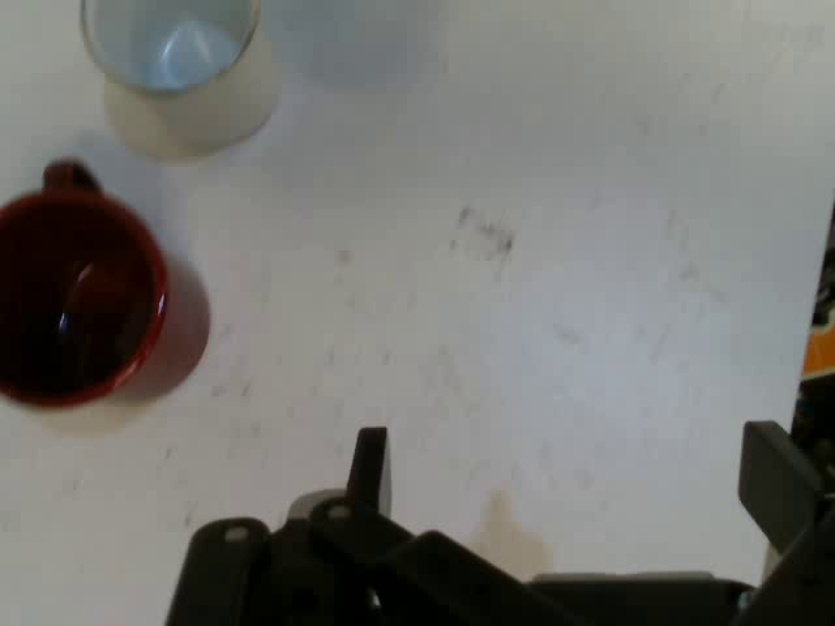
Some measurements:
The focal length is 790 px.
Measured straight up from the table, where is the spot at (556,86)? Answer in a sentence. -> It's 0.000 m up.
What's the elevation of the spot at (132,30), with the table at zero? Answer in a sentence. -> Its height is 0.039 m.
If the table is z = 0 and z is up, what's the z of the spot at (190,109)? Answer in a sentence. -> Its height is 0.058 m.
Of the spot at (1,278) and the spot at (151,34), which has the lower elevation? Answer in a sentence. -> It's the spot at (151,34).
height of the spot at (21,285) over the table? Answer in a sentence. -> It's 0.046 m up.
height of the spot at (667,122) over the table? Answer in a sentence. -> It's 0.000 m up.
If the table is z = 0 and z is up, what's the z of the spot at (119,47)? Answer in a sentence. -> Its height is 0.047 m.
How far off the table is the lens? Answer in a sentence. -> The camera is at 0.434 m.
